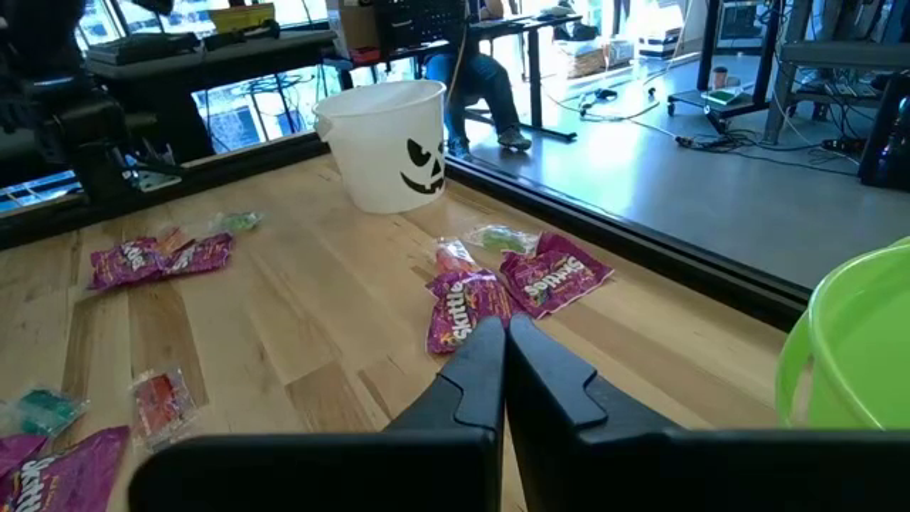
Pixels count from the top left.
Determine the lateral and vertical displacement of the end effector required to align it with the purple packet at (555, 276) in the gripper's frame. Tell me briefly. It's 6.3 centimeters right and 8.6 centimeters down.
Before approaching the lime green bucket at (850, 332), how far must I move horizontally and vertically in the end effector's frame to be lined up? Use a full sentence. It's 13.0 centimeters right and 2.8 centimeters down in the gripper's frame.
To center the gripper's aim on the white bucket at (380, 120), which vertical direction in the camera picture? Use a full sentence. Going by the hand-eye camera, the hand must shift toward the white bucket at (380, 120) up.
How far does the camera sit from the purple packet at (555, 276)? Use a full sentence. The distance from the camera to the purple packet at (555, 276) is 36.4 centimeters.
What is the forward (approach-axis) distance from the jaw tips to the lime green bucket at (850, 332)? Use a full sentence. The fingertips would draw level with the lime green bucket at (850, 332) after a forward move of 5.0 centimeters.
